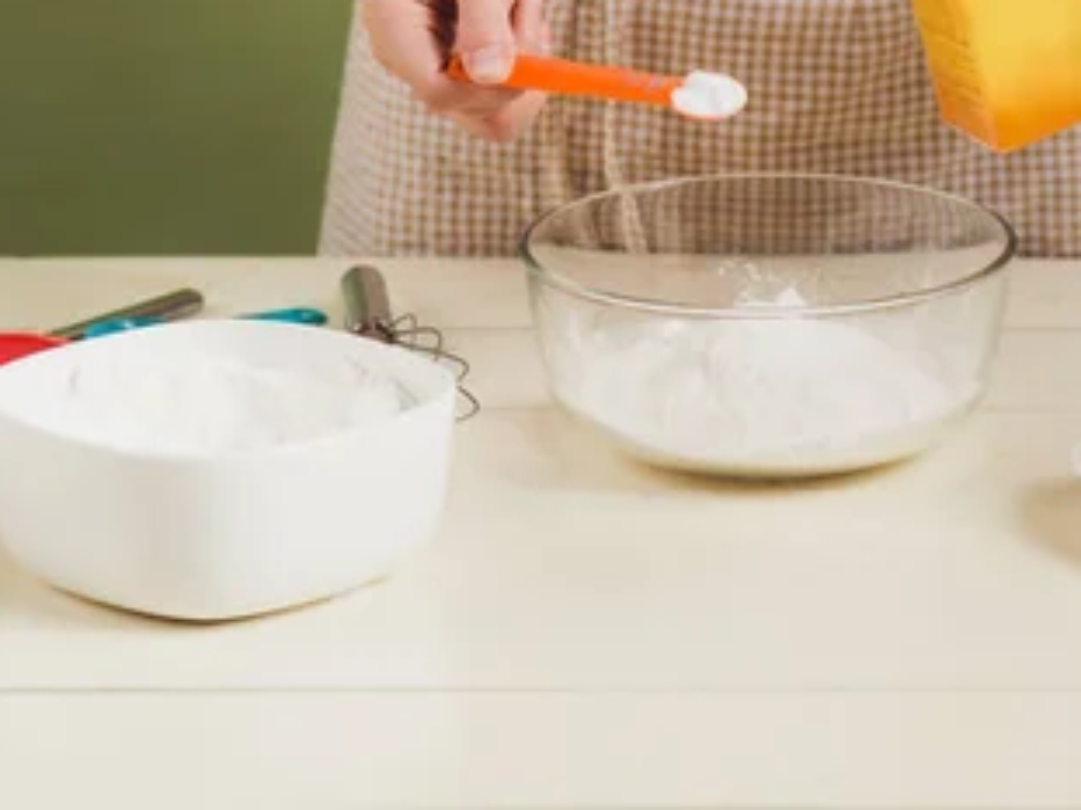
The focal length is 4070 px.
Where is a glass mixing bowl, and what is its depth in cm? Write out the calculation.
Position in the image: (769, 318)
Edge pixels: (537, 318), (1002, 318)
Apparent span = 1002 − 537 = 465 px
Real span ≈ 19.4 cm
Depth = focal length × real span ÷ apparent span = 4070 × 19.4 ÷ 465 = 169.8 cm
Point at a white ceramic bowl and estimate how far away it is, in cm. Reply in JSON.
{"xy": [213, 495], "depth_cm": 151.8}
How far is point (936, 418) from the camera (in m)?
1.696
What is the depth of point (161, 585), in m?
1.536
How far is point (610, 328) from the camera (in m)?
1.682
